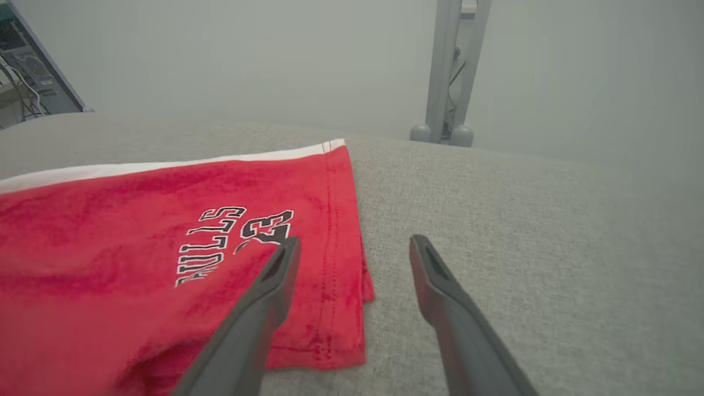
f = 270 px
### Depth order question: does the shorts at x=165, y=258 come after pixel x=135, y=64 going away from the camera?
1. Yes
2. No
2

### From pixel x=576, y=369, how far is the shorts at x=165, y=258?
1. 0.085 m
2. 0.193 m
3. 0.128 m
2

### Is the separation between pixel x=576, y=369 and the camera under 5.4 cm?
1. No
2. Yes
1

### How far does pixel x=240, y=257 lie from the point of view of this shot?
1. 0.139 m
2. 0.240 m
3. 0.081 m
1

